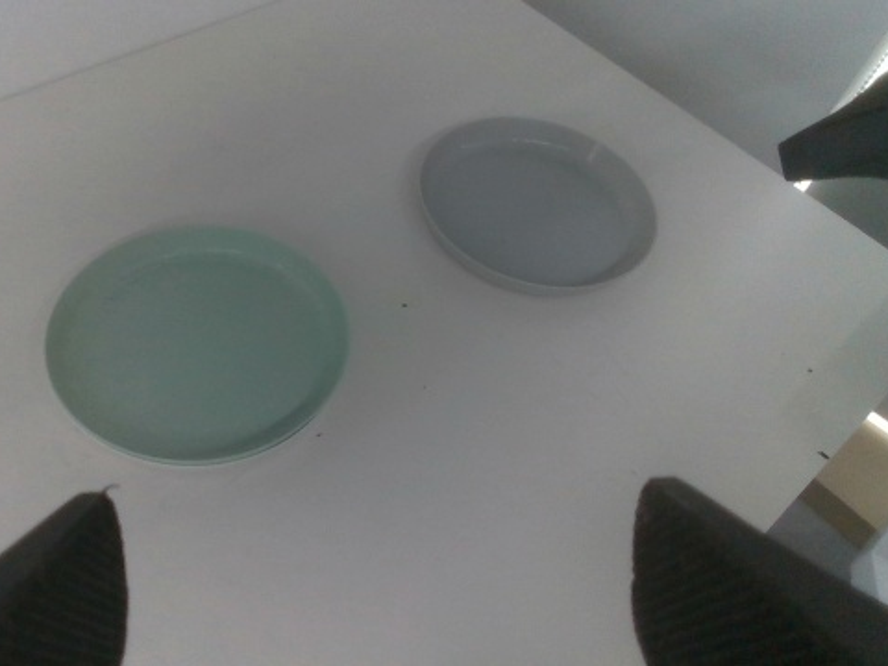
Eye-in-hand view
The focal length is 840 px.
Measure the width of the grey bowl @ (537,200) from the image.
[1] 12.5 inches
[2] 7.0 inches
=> 2
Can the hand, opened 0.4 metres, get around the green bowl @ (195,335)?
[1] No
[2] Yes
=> 2
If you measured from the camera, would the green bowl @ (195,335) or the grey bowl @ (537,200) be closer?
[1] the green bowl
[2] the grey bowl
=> 1
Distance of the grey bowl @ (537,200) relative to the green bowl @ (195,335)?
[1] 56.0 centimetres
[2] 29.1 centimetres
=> 2
